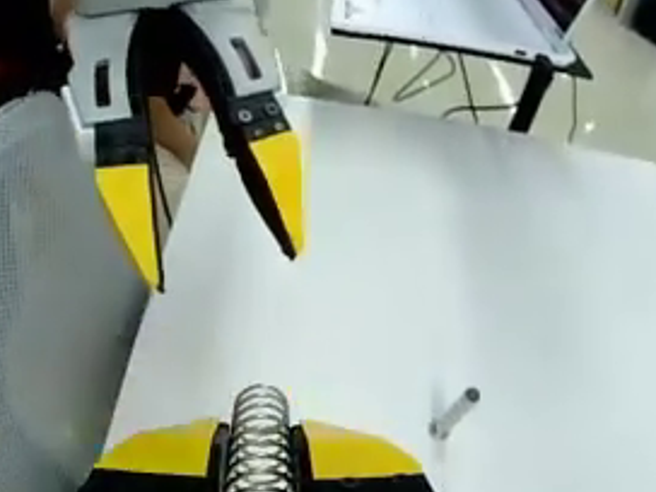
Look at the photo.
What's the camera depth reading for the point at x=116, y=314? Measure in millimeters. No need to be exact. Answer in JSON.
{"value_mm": 362}
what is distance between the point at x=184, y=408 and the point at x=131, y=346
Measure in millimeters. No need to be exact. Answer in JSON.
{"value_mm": 83}
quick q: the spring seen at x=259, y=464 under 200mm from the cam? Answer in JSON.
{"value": true}
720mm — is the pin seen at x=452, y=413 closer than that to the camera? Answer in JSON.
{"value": true}
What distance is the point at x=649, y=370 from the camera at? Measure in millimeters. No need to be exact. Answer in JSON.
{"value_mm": 408}
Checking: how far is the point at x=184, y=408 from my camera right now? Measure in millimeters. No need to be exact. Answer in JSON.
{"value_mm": 323}
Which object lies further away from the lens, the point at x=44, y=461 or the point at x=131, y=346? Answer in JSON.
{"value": "point at x=131, y=346"}
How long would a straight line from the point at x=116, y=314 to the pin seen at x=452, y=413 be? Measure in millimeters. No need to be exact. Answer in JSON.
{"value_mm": 252}
